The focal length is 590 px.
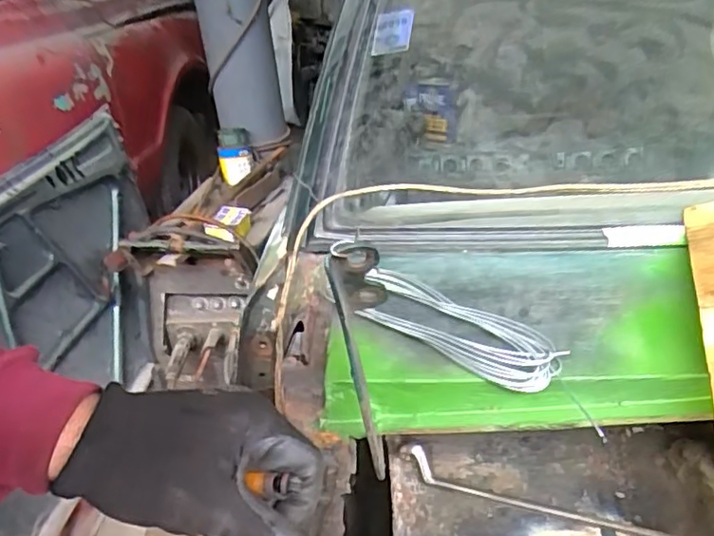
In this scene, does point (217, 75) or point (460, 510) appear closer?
point (460, 510)

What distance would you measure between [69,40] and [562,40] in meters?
1.665

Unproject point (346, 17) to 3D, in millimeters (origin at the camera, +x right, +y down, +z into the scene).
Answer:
(-13, -305, 727)

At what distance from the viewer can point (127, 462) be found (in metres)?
0.320

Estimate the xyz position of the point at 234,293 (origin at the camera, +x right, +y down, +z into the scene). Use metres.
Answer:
(-0.327, 0.067, 1.622)

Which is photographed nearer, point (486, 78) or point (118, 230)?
point (486, 78)

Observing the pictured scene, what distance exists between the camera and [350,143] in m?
0.644

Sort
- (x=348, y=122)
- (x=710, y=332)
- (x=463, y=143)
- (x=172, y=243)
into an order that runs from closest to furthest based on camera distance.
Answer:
(x=710, y=332)
(x=463, y=143)
(x=348, y=122)
(x=172, y=243)

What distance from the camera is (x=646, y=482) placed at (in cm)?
47.5

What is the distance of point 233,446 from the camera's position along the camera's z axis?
339mm

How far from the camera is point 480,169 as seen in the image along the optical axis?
564mm

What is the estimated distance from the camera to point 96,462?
0.321 m

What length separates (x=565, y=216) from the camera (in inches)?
20.08

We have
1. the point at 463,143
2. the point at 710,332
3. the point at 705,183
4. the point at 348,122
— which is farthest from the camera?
the point at 348,122

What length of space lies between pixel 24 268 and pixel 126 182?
1.837 feet

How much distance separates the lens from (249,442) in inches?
13.57

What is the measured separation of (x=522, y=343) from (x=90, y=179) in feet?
5.534

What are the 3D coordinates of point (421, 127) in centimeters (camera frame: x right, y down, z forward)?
(6.6, -14.3, 60.4)

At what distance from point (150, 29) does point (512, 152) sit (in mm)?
2206

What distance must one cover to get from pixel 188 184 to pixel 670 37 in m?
2.520

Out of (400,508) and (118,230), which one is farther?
(118,230)

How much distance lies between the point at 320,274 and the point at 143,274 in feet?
3.768

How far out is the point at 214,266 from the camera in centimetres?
155.9
